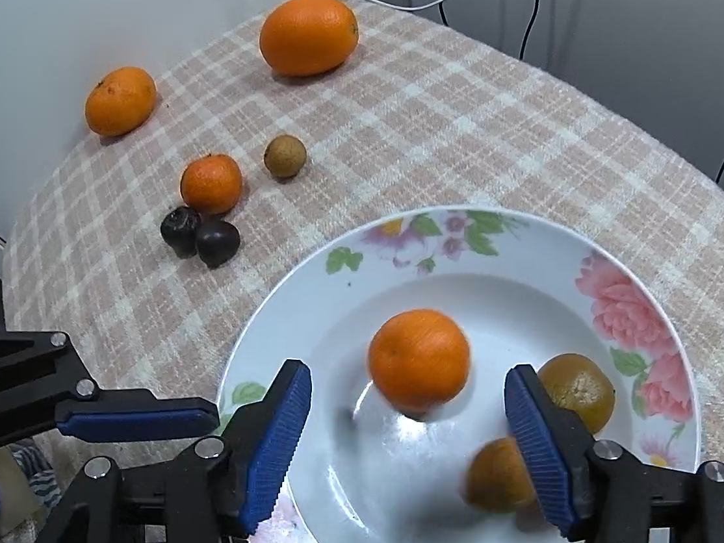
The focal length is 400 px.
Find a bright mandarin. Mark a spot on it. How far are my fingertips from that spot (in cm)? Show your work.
Where the fingertips would meet: pixel (407, 379), depth ≈ 12.9 cm
Bright mandarin: pixel (419, 358), depth ≈ 13.1 cm
Ahead = object depth − fingertip depth = 13.1 − 12.9 = 0.2 cm
Right of the fingertips ≈ 0.4 cm
Down from the fingertips ≈ -0.7 cm
Straight-line distance = √(ahead² + right² + down²) = √(0.2² + 0.4² + (-0.7)²) = 0.8 cm
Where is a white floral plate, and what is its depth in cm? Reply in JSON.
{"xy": [616, 301], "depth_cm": 14.2}
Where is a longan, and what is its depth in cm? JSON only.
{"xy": [285, 156], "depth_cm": 21.5}
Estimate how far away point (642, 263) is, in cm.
17.7
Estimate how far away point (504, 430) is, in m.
0.145
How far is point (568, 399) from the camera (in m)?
0.122
